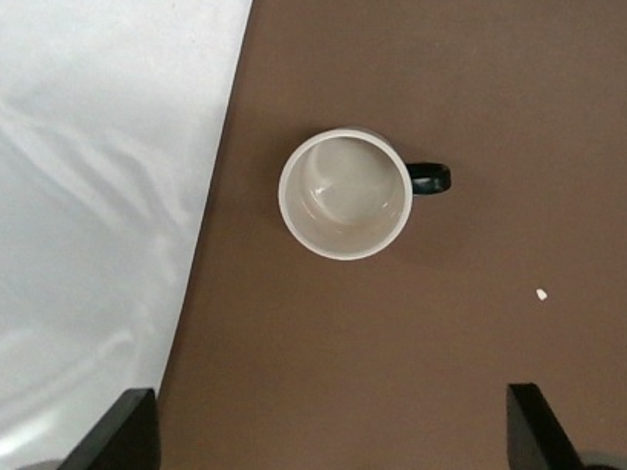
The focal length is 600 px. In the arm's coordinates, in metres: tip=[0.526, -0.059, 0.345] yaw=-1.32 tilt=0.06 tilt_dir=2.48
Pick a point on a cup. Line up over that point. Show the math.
Cup: at (347, 190)
Where the gripper would land: (374, 187)
Gap right in the picture ≈ -0.023 m
Gap up in the picture ≈ -0.002 m
Picture right, in the arm's axes = (cos(yaw), sin(yaw)) = (cos(-1.32), sin(-1.32)) = (0.248, -0.969)
Picture up, in the arm's axes = (-sin(yaw), cos(yaw)) = (0.969, 0.248)
Move = gap right · picture right + gap up · picture up = -0.023 · (0.248, -0.969) + (-0.002) · (0.969, 0.248) = (-0.008, 0.022) m
New position = tip + move = (0.526, -0.059) + (-0.008, 0.022) = (0.518, -0.037) m
Distance to move = √((-0.008)² + 0.022²) = 0.023 m
Lined up to begin with (within 0.02 m)? 0.023 ≥ 0.02, so no
